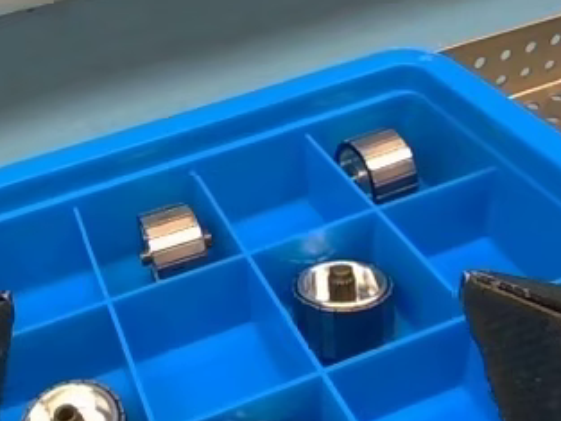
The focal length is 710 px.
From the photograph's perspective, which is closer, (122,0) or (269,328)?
(269,328)

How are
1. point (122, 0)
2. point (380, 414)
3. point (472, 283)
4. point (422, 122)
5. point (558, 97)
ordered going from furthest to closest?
point (122, 0)
point (558, 97)
point (422, 122)
point (380, 414)
point (472, 283)

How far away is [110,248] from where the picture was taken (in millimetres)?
287

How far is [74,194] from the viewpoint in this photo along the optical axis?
10.52 inches

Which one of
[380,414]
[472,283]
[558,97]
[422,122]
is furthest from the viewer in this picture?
[558,97]

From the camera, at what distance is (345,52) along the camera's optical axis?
0.453 m

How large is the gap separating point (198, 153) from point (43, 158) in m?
0.061

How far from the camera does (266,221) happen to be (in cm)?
31.2

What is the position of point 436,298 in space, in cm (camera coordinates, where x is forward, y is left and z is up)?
(25.6, -5.3, -3.0)

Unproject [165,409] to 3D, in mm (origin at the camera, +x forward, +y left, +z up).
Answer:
(248, 40, -70)

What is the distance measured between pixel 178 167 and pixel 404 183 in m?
0.094

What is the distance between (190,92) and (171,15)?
0.103m

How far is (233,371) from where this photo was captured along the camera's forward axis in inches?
10.31

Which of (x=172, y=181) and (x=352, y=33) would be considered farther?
(x=352, y=33)

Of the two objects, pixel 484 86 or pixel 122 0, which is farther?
pixel 122 0

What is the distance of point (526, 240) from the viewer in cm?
28.6

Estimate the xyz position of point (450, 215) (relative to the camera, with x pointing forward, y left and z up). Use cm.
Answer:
(29.2, -6.6, -0.2)

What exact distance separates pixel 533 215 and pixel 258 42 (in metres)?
0.241

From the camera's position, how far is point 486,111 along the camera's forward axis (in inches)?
11.31

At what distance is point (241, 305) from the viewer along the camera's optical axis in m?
0.272

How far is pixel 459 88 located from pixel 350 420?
0.486ft

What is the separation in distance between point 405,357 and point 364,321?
0.88 inches

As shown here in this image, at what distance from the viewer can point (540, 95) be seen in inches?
15.65
